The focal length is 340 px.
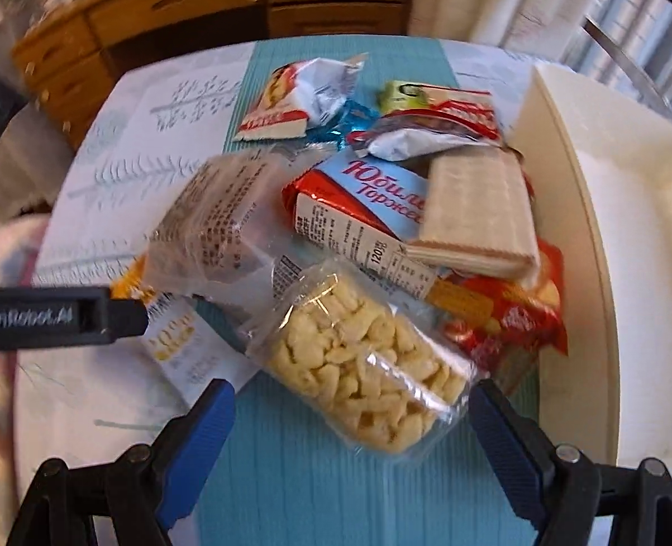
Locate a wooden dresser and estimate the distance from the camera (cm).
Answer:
(250, 4), 63.1 cm

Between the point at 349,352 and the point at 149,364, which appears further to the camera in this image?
the point at 149,364

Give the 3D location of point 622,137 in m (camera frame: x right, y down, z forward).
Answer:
(0.290, -0.145, 0.237)

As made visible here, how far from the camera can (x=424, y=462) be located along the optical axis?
0.180 meters

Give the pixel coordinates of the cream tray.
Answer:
(646, 261)

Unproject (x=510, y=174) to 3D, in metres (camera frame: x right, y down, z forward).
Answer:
(0.098, -0.058, 0.171)

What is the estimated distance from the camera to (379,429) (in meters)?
0.148

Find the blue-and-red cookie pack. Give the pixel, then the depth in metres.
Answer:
(357, 200), 0.166 metres

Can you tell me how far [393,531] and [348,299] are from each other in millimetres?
148

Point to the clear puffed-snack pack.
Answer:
(362, 356)

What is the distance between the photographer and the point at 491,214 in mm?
146

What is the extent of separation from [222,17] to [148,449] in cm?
108.0

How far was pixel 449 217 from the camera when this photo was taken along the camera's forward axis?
5.82 inches

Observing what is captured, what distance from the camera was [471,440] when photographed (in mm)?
184

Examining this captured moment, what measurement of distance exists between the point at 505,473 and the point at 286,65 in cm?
30.2

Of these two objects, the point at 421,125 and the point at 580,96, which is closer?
the point at 421,125

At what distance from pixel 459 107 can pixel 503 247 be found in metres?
0.188

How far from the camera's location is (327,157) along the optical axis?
208 mm

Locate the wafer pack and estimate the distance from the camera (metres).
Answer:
[480,207], 0.150 metres

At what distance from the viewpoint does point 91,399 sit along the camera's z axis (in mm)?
196

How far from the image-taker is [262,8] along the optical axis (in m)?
0.659

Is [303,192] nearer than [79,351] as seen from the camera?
Yes
